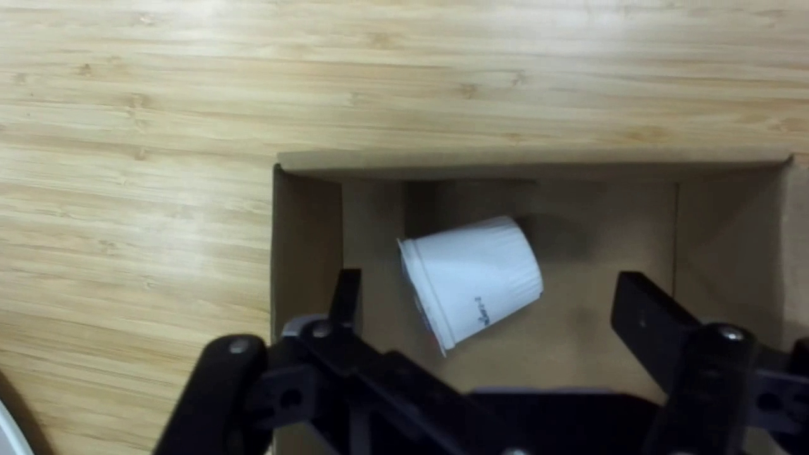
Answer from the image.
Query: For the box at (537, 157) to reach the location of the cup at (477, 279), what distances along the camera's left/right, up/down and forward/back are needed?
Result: Left by 1 cm; down by 4 cm; forward by 4 cm.
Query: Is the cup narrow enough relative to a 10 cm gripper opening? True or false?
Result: True.
